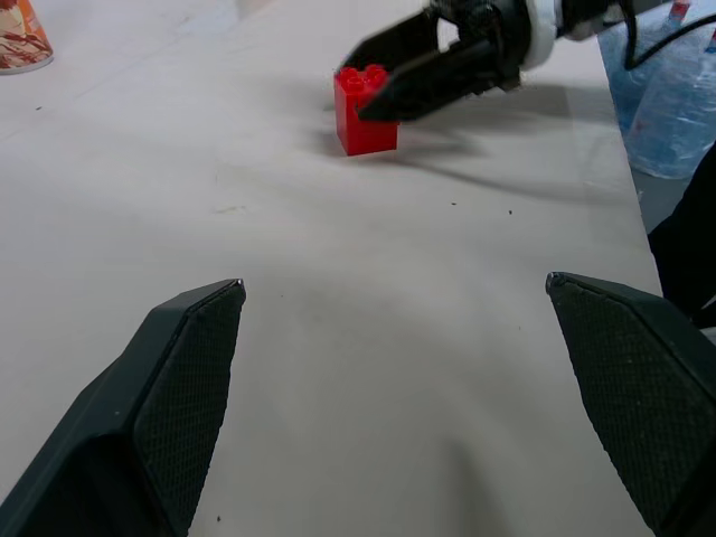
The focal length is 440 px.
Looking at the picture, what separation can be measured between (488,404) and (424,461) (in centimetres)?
2.8

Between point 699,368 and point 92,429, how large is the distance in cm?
8.2

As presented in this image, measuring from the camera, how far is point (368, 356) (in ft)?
0.513

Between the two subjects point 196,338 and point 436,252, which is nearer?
point 196,338

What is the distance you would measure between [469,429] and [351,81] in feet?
0.594

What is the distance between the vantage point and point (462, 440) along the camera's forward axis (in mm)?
134

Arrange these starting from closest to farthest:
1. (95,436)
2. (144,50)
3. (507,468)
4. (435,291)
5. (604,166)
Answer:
(95,436)
(507,468)
(435,291)
(604,166)
(144,50)

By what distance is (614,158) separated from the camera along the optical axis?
0.253 m

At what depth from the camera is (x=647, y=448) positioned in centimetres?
6.8

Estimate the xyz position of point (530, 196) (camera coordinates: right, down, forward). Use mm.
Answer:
(89, -38, 227)

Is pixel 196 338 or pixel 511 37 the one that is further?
pixel 511 37

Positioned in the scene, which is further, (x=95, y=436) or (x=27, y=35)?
(x=27, y=35)

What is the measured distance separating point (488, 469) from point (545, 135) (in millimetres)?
214

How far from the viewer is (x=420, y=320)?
16.9 centimetres

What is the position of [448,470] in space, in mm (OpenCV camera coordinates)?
(26, 59, 128)

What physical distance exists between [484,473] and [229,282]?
0.090 meters

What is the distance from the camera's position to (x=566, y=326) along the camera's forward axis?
3.80 inches

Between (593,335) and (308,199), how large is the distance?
6.45 inches

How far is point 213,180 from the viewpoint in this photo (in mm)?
235

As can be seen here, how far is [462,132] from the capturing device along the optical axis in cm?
27.1

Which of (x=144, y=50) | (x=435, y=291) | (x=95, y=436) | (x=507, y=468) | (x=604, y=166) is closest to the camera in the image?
(x=95, y=436)

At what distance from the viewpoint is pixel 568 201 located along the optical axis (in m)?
0.223

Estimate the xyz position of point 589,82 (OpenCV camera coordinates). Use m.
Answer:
(0.173, -0.142, 0.327)
